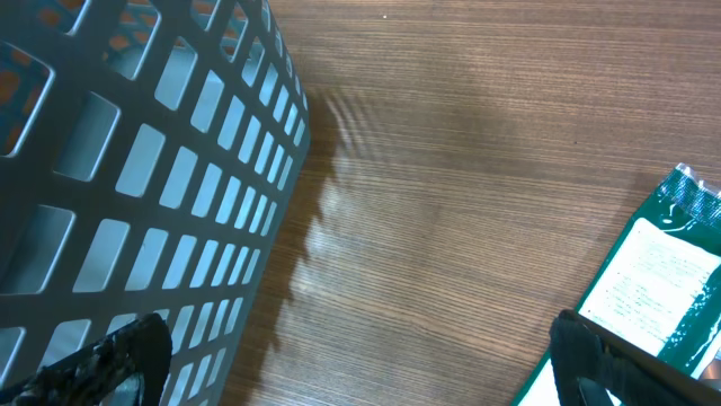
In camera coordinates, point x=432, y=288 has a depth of 0.288 m.
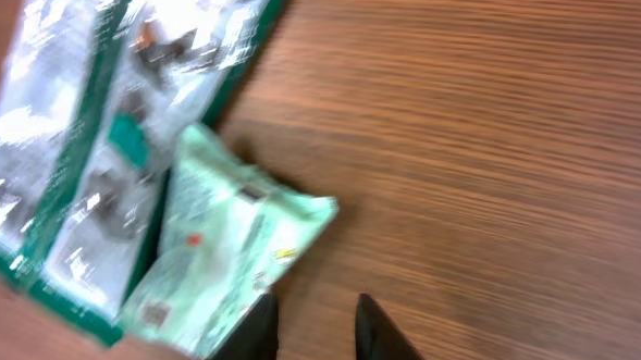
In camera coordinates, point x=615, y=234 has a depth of 0.149 m.
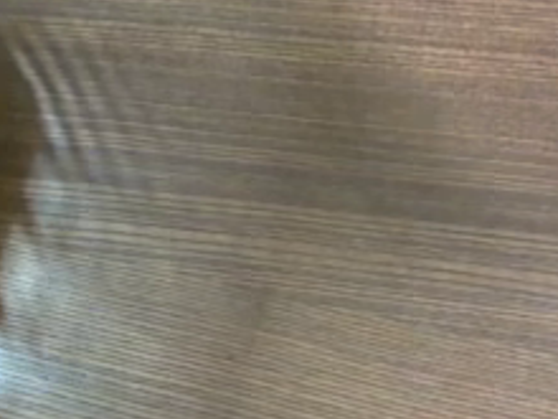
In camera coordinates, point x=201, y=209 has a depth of 0.318 m.
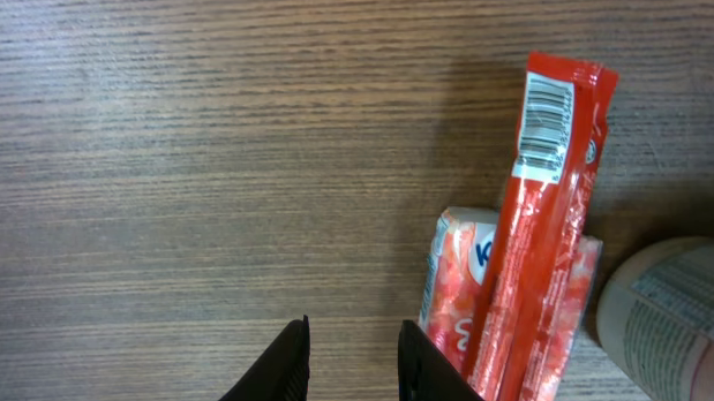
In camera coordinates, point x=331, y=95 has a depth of 0.140 m.
